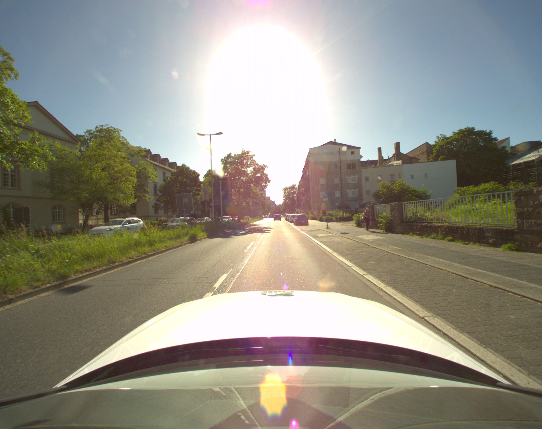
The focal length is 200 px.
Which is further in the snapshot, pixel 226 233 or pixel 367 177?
pixel 367 177

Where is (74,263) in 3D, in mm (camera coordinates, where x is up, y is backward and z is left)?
(-1313, -5346, 5267)

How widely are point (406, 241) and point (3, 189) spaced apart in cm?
3639

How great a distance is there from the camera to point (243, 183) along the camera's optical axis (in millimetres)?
31417

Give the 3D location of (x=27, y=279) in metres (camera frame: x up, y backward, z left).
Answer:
(-1.35, -4.18, 5.10)

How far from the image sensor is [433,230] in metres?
9.48

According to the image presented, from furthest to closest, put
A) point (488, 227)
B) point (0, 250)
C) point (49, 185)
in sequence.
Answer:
1. point (49, 185)
2. point (488, 227)
3. point (0, 250)

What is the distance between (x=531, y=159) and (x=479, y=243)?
6712 cm

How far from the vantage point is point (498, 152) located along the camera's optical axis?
1873 inches

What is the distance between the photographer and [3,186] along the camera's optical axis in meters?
21.1

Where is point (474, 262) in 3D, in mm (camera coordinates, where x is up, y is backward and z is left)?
(-1234, -5186, -5100)

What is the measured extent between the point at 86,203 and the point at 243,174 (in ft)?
65.6

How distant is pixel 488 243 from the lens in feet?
23.0

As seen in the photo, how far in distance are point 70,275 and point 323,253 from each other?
7449 mm

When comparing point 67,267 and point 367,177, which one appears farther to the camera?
point 367,177

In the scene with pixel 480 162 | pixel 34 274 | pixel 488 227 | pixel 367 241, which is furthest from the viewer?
pixel 480 162

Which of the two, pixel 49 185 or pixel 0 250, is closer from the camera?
pixel 0 250

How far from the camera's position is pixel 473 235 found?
755 cm

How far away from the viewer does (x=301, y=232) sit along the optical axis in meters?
17.4

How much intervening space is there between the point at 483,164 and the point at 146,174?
73.4 m

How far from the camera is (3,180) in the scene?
21.1m

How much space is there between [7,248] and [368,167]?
59.7 m

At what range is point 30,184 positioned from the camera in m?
23.3
